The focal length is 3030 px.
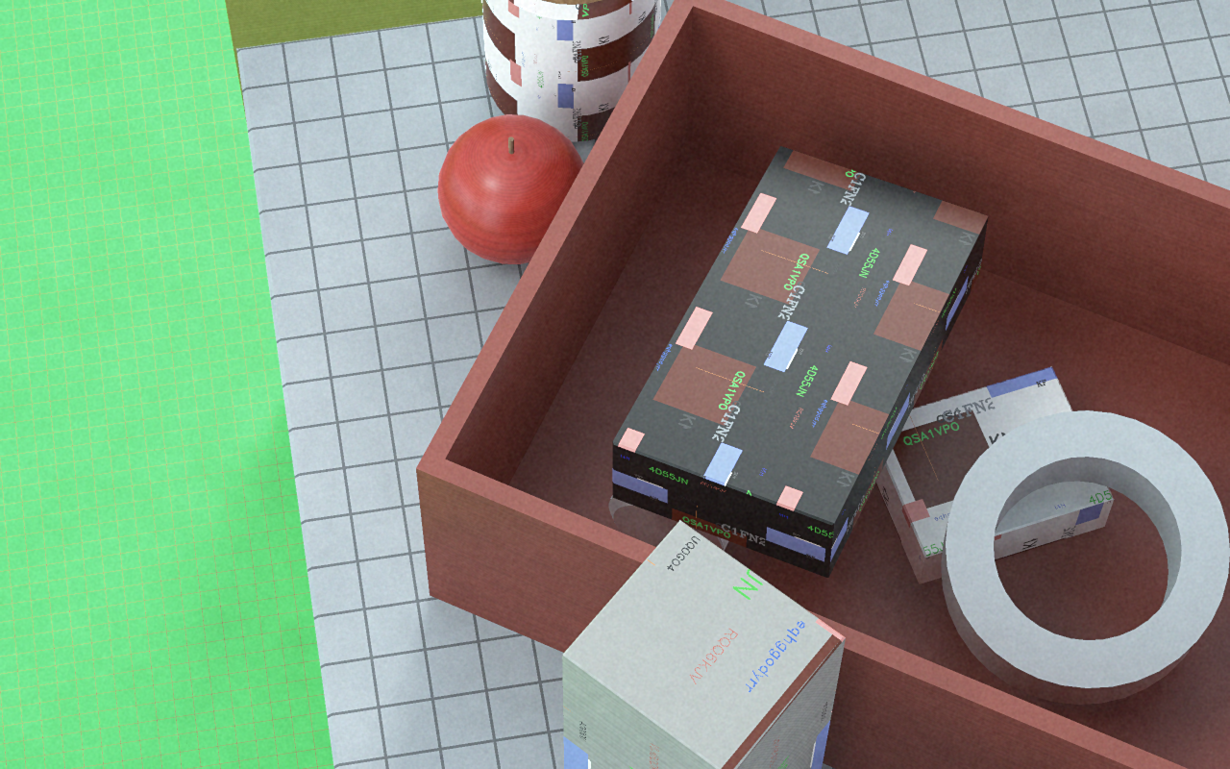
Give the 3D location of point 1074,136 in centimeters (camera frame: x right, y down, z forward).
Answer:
(19.4, -10.4, 128.1)

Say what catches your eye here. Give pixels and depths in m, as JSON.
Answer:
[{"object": "box", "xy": [799, 360], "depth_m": 1.243}]

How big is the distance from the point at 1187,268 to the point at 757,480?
0.24 m

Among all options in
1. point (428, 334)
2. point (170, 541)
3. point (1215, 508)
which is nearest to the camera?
point (1215, 508)

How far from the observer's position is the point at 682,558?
1105mm

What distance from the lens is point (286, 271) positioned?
4.544ft

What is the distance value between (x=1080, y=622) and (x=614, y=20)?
33.2 centimetres

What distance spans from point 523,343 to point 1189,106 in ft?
1.23

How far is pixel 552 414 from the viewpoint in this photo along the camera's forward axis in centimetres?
134.7

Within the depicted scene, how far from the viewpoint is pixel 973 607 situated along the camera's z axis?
4.041 ft

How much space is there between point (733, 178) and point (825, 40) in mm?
122

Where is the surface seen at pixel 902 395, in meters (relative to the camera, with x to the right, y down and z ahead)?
(0.118, 0.005, 1.242)

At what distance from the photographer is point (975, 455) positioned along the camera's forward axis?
4.290 feet

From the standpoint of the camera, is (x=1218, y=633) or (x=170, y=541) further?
(x=170, y=541)

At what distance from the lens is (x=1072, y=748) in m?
1.15

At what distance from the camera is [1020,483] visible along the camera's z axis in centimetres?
124.3

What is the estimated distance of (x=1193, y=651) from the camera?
1.29m

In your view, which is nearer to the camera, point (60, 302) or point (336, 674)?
point (336, 674)
